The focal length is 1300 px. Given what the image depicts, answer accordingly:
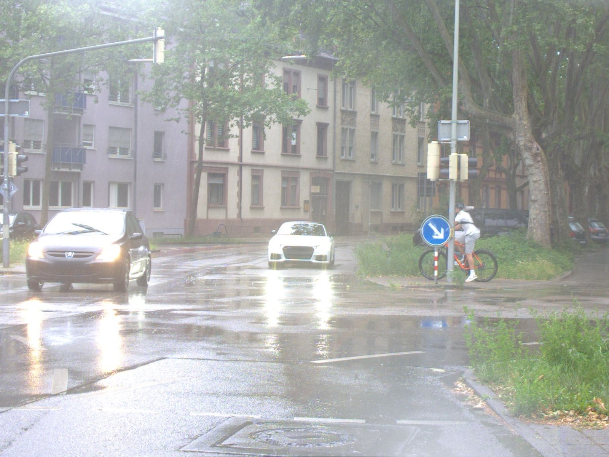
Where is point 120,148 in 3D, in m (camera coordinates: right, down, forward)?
(-9.46, -4.07, 66.88)

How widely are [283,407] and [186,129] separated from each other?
62775 millimetres

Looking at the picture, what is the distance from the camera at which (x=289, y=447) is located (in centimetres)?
819

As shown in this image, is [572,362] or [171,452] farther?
[572,362]

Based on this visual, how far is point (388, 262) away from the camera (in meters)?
33.0

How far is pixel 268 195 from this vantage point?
261 ft

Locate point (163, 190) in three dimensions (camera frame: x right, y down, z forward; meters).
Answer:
(-7.62, -2.03, 70.16)

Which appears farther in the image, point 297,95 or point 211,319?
point 297,95

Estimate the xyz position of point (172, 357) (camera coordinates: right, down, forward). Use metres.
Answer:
(-1.28, 1.24, 12.64)

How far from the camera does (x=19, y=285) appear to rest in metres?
29.9

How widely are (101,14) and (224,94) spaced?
962 cm

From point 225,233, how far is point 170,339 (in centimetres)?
5522

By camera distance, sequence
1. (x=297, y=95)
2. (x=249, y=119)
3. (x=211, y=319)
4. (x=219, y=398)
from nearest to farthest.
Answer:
1. (x=219, y=398)
2. (x=211, y=319)
3. (x=249, y=119)
4. (x=297, y=95)

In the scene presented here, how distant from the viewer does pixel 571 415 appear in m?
9.39

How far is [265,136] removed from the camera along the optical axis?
78523 millimetres

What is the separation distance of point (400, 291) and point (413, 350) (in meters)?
1.26

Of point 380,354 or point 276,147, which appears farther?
point 276,147

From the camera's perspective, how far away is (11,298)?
2992 centimetres

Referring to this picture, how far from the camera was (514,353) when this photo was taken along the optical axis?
35.4 feet

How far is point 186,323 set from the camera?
16.3m

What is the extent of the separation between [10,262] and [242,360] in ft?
77.0

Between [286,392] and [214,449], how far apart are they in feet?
8.00

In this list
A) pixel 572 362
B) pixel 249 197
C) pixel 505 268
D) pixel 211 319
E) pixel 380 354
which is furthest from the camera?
pixel 249 197
